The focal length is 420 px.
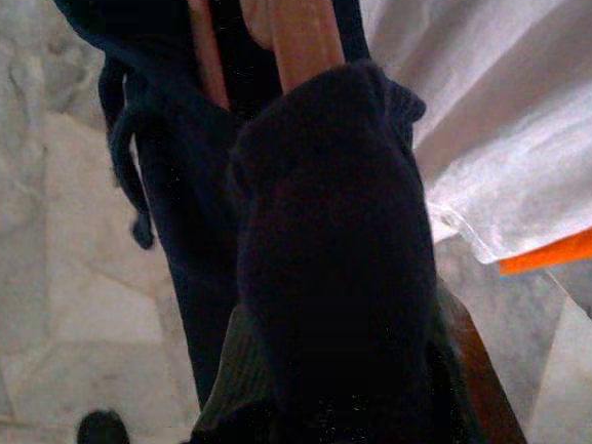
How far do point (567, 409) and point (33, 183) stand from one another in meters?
0.959

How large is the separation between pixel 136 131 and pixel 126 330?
0.600 m

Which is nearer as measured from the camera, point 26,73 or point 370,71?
point 370,71

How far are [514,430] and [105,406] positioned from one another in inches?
27.63

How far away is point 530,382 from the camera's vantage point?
675 millimetres

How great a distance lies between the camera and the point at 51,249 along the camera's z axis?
2.229 ft

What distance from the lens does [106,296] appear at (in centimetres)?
66.8

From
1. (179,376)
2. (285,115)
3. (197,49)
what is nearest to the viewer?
(285,115)

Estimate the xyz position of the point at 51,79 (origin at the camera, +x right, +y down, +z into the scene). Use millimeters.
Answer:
(-441, -258, 746)

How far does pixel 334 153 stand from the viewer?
0.058 meters

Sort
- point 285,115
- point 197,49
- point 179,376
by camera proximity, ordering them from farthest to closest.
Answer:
1. point 179,376
2. point 197,49
3. point 285,115

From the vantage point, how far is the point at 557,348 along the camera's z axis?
27.08 inches

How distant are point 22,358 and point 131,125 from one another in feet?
2.195

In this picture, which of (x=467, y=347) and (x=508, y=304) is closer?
(x=467, y=347)

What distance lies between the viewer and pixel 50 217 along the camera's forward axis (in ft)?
2.265

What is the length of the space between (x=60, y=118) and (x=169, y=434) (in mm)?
558

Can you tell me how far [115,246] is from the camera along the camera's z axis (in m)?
0.686

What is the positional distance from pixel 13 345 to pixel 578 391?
2.952ft

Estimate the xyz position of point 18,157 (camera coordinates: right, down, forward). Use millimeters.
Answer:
(-473, -111, 711)

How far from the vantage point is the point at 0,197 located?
0.694 meters

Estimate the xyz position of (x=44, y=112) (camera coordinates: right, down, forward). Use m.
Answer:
(-0.444, -0.194, 0.731)

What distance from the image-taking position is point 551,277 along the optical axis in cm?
71.0

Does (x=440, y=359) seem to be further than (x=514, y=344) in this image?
No
